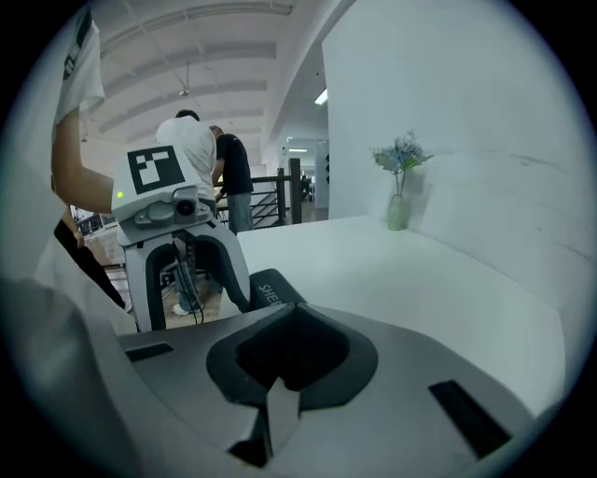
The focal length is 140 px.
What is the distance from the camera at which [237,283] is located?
0.427 feet

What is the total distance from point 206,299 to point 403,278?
153.8cm

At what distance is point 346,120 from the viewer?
0.664 metres

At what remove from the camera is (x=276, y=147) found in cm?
372.0

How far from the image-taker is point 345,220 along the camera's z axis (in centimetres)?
59.9

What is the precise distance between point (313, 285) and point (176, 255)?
207 millimetres

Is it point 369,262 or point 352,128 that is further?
point 352,128

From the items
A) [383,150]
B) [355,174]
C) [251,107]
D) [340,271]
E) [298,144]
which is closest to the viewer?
[340,271]

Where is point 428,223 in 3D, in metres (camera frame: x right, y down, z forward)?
(0.439, -0.036, 0.377)

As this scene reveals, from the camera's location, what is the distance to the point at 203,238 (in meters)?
0.133

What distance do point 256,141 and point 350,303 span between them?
4.477 meters

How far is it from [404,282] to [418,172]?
40.7 cm

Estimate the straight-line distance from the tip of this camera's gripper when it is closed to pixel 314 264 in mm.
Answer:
201

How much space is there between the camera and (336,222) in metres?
0.574

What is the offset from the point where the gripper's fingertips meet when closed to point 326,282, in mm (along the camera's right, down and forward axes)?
(56, 35, 140)

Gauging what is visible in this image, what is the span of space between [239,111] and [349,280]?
470.7cm

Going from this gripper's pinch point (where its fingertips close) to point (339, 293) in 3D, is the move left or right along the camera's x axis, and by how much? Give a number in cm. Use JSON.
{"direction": "right", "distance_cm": 7.3}

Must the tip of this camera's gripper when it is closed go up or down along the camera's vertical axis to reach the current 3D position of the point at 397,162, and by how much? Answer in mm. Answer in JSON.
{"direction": "up", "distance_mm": 252}

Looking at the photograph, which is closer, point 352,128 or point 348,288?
point 348,288

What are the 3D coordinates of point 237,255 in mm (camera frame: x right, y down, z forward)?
(-67, 23, 145)

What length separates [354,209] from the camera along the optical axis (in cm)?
76.6

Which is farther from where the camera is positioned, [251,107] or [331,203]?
[251,107]

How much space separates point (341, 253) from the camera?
342 mm

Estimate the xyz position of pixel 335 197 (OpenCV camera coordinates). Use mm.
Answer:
(255, -258, 952)

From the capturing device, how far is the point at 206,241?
0.135 metres

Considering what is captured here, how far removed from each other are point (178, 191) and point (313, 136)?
15.507 ft

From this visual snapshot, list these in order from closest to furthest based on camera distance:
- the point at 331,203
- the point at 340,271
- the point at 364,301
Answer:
the point at 364,301 → the point at 340,271 → the point at 331,203
